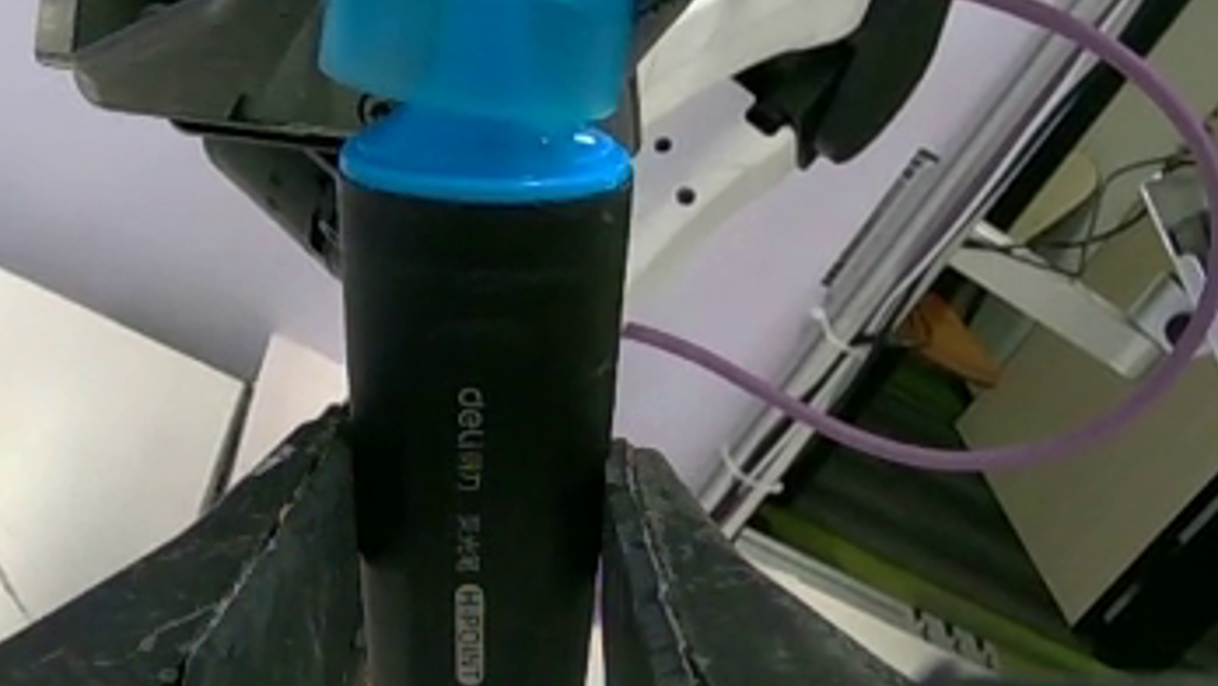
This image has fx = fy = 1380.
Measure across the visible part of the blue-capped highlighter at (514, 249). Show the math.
Physical span ≈ 2.6 cm
Edges: (345, 232), (624, 260)
Span in the image = √((624 − 345)² + (260 − 232)²) = 280 px
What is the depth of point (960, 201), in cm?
76.6
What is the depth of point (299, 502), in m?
0.117
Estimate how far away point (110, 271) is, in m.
0.818
